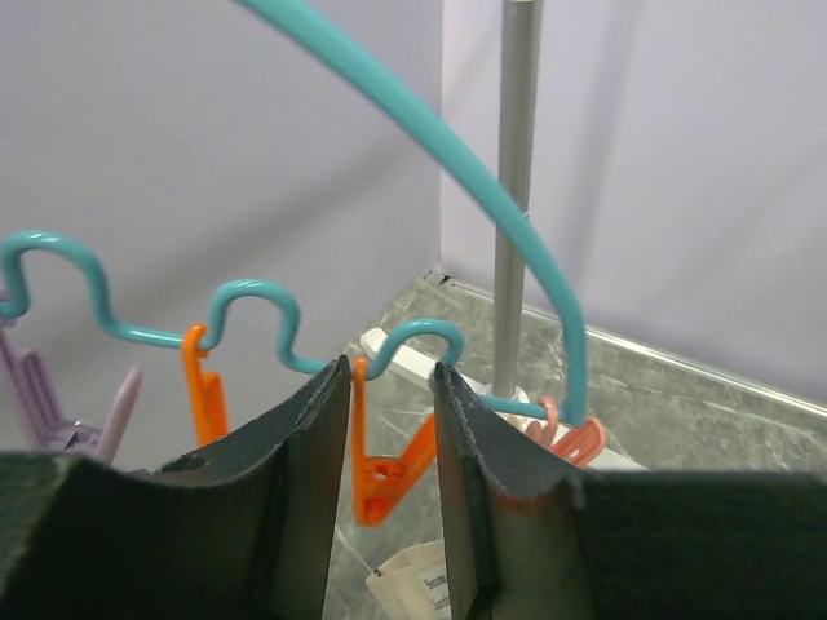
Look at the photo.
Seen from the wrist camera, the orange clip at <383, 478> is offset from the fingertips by 0.4 cm left.
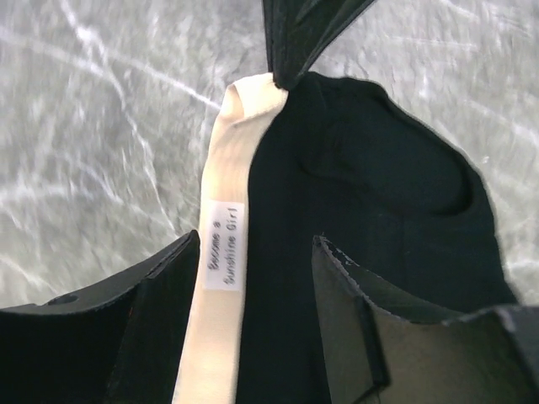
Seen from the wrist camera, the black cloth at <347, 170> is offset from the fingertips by 6.8 cm right.
